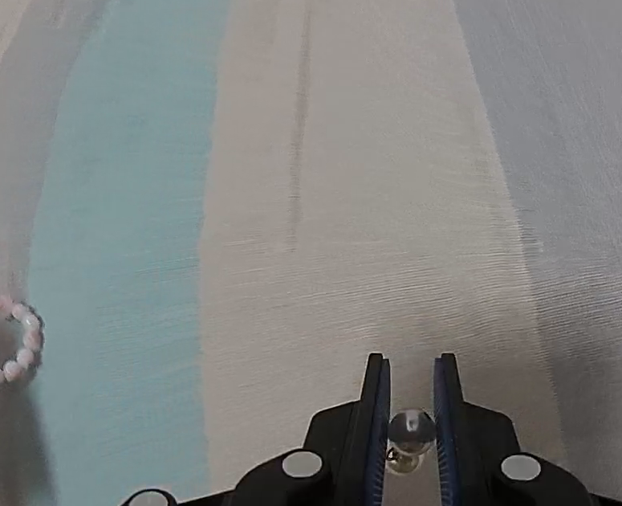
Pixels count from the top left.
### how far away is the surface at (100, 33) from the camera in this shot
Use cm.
~36.0 centimetres

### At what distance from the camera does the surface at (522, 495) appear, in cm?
~6.4 centimetres

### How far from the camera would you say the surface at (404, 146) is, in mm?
~221 millimetres

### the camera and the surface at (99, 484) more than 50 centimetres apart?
No

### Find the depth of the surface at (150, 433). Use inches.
~8.6 inches

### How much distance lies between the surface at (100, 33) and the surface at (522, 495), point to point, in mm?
~425 millimetres

